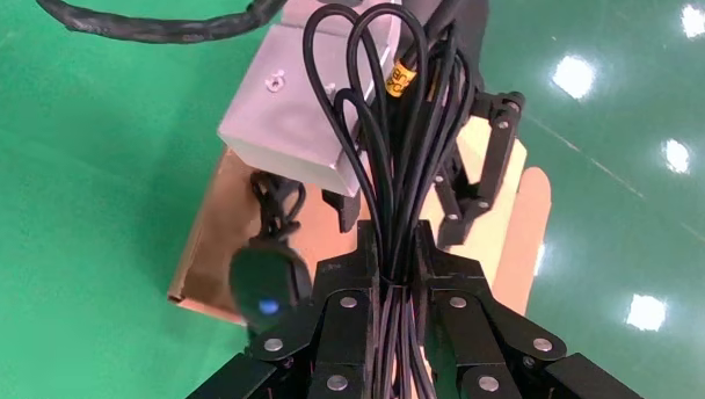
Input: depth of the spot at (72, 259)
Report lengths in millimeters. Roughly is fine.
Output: 377
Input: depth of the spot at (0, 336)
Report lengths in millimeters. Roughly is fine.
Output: 351
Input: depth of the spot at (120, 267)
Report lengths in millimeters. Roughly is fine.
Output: 392
